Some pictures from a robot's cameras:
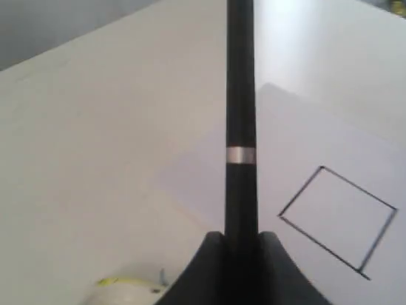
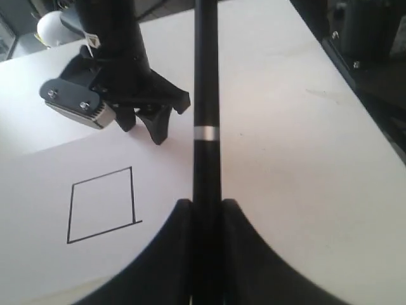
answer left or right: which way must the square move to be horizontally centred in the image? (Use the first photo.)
Left
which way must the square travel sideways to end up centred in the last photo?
Right
